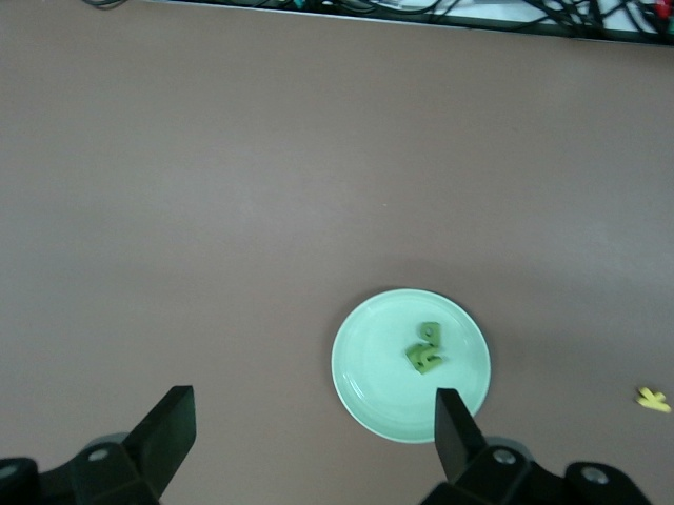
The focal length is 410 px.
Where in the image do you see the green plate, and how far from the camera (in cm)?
[369,359], 55.0 cm

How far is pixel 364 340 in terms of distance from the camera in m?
0.549

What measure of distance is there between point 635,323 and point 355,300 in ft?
1.161

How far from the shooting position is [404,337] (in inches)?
21.36

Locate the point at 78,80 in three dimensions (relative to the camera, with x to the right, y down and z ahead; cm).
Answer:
(-38.4, -25.9, 59.3)

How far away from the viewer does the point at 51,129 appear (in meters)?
0.602

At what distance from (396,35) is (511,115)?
0.182 metres

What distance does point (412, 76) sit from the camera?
530 mm

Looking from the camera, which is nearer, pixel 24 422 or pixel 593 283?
pixel 593 283

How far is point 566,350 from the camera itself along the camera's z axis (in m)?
0.520

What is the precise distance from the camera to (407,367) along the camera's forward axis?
0.544 meters

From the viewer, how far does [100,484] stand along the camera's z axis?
9.2 cm

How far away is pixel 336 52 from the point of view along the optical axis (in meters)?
0.542

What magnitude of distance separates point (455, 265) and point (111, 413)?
55.0cm

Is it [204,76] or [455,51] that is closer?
[455,51]

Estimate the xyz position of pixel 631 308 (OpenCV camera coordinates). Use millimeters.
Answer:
(365, 65, 507)

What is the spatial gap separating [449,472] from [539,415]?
18.87 inches

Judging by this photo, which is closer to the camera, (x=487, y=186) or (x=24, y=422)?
(x=487, y=186)
